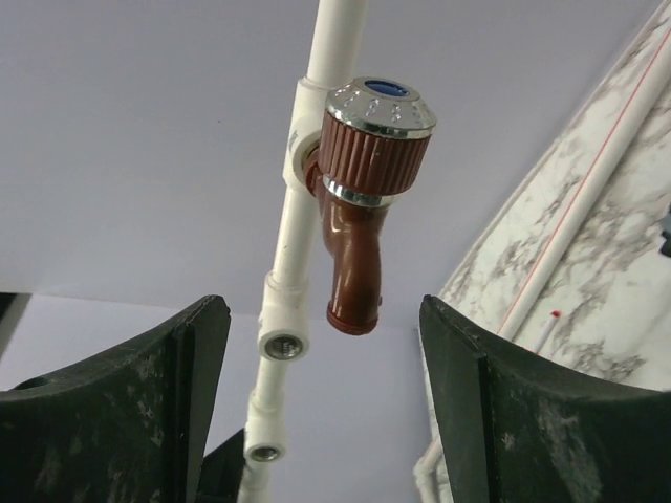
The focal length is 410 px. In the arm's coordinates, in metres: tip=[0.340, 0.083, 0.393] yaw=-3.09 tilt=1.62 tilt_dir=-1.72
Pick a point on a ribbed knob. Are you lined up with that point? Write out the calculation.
Ribbed knob: at (379, 121)
Spot straight below the gripper: (341, 311)
Error right in the image ≈ 0.066 m
Error up in the image ≈ 0.015 m
Image right, in the arm's axes = (cos(yaw), sin(yaw)) = (cos(-3.09), sin(-3.09)) = (-0.999, -0.052)
Image up, in the arm's axes = (-sin(yaw), cos(yaw)) = (0.052, -0.999)
Move = error right × image right + error up × image up = 0.066 × (-0.999, -0.052) + 0.015 × (0.052, -0.999) = (-0.065, -0.018) m
Target = tip + move = (0.340, 0.083) + (-0.065, -0.018) = (0.275, 0.065) m
Length of the move = √((-0.065)² + (-0.018)²) = 0.067 m
Lined up (within 0.02 m)? 0.067 ≥ 0.02, so no
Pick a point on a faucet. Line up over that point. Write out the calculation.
Faucet: at (364, 161)
Spot straight below the gripper: (341, 311)
Error right in the image ≈ 0.052 m
Error up in the image ≈ 0.014 m
Image right, in the arm's axes = (cos(yaw), sin(yaw)) = (cos(-3.09), sin(-3.09)) = (-0.999, -0.052)
Image up, in the arm's axes = (-sin(yaw), cos(yaw)) = (0.052, -0.999)
Move = error right × image right + error up × image up = 0.052 × (-0.999, -0.052) + 0.014 × (0.052, -0.999) = (-0.051, -0.017) m
Target = tip + move = (0.340, 0.083) + (-0.051, -0.017) = (0.289, 0.066) m
Length of the move = √((-0.051)² + (-0.017)²) = 0.054 m
Lined up before moving (within 0.02 m)? 0.054 ≥ 0.02, so no
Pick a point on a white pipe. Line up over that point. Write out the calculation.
White pipe: at (339, 26)
Spot straight below the gripper: (341, 311)
Error right in the image ≈ 0.072 m
Error up in the image ≈ 0.126 m
Image right, in the arm's axes = (cos(yaw), sin(yaw)) = (cos(-3.09), sin(-3.09)) = (-0.999, -0.052)
Image up, in the arm's axes = (-sin(yaw), cos(yaw)) = (0.052, -0.999)
Move = error right × image right + error up × image up = 0.072 × (-0.999, -0.052) + 0.126 × (0.052, -0.999) = (-0.065, -0.130) m
Target = tip + move = (0.340, 0.083) + (-0.065, -0.130) = (0.275, -0.047) m
Length of the move = √((-0.065)² + (-0.130)²) = 0.145 m
Lined up before moving (within 0.02 m)? 0.145 ≥ 0.02, so no
